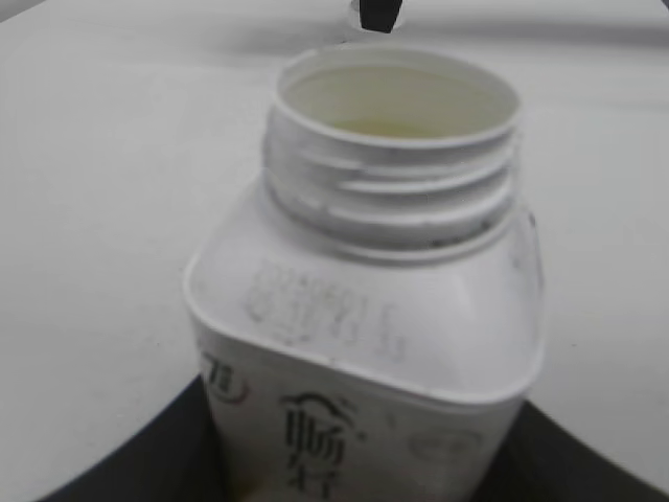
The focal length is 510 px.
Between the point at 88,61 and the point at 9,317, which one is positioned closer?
the point at 9,317

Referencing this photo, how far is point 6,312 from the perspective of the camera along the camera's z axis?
19.7 cm

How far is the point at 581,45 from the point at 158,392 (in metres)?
0.371

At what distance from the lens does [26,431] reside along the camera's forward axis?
0.161 m

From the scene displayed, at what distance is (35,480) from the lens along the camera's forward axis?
149 millimetres

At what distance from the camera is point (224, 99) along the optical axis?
32.5 centimetres

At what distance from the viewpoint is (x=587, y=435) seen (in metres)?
0.157

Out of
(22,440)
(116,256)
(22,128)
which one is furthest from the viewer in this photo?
(22,128)

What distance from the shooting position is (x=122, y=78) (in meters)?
0.349

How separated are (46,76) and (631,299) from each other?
369mm

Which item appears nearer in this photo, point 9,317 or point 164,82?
point 9,317

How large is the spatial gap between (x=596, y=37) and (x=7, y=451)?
0.435 meters

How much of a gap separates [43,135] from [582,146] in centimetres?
29.9

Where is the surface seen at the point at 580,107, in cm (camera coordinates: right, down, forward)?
(14.9, -7.6, 31.3)

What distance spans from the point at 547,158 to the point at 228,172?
167 millimetres

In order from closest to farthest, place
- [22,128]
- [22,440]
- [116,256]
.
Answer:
[22,440]
[116,256]
[22,128]

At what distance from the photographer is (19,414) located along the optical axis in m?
0.165

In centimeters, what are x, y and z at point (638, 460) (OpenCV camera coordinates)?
(8.9, 6.6, 15.1)

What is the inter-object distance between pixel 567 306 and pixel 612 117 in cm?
16.1

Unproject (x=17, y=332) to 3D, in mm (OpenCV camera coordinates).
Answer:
(-116, 36, 189)

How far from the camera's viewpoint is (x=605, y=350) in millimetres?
180

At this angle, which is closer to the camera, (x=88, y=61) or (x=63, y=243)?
(x=63, y=243)

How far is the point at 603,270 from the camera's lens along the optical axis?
0.686 ft
